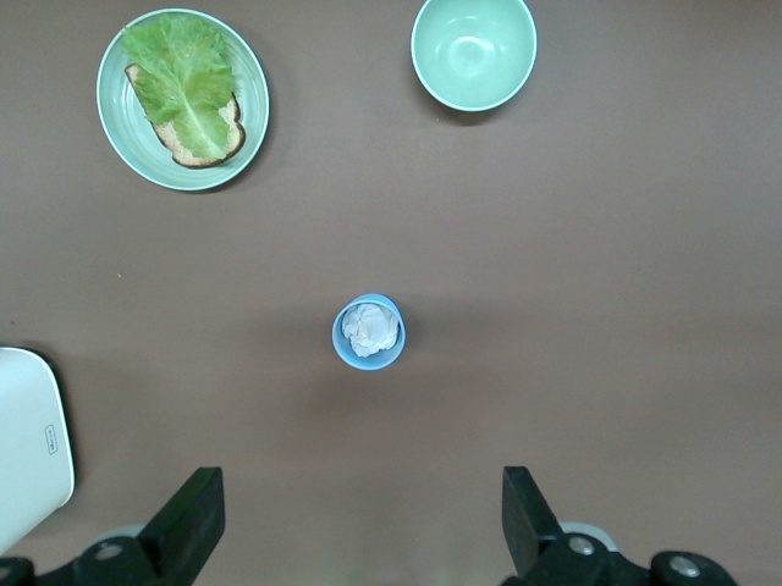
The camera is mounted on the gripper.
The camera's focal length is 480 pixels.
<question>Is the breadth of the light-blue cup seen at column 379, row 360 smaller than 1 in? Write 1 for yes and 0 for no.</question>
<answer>0</answer>
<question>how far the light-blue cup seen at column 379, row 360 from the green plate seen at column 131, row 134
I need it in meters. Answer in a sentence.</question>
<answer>The direct distance between the light-blue cup seen at column 379, row 360 and the green plate seen at column 131, row 134 works out to 0.401 m.</answer>
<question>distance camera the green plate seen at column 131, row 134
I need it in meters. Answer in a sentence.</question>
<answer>The distance between the lens and the green plate seen at column 131, row 134 is 0.563 m.</answer>
